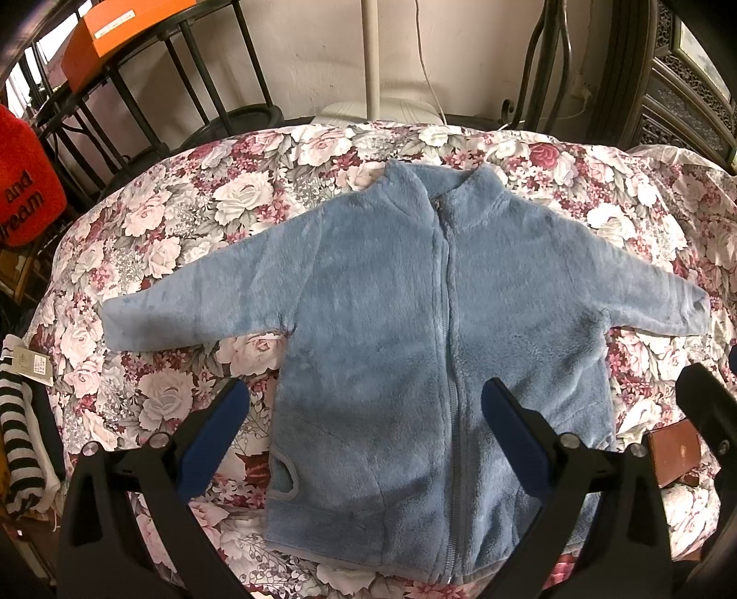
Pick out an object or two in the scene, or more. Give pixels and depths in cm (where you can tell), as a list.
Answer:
- orange box (115, 36)
- floral cloth (193, 216): 37.4 cm
- small blue fleece zip jacket (392, 332): 28.1 cm
- striped garment (18, 442)

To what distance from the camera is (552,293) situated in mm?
270

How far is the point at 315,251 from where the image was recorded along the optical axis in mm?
323

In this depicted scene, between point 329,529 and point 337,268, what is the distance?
0.266m

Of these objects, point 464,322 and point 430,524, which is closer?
point 430,524

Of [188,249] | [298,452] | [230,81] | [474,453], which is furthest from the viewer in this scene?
[230,81]

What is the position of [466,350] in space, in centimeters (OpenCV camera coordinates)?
(10.0, 4.7, 26.4)

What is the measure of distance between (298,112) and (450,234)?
2.472ft

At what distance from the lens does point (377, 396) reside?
256 millimetres

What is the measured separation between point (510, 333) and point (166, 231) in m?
0.503

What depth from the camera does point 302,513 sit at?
0.191m

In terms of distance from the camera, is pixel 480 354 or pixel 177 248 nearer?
pixel 480 354

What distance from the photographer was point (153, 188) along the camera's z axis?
0.383 meters

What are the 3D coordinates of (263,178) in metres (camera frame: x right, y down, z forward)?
(-0.155, -0.192, 0.385)

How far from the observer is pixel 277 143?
0.396 metres

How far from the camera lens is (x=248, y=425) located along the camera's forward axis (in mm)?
261

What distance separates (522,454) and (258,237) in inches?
13.83

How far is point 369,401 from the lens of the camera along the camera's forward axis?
0.255 metres
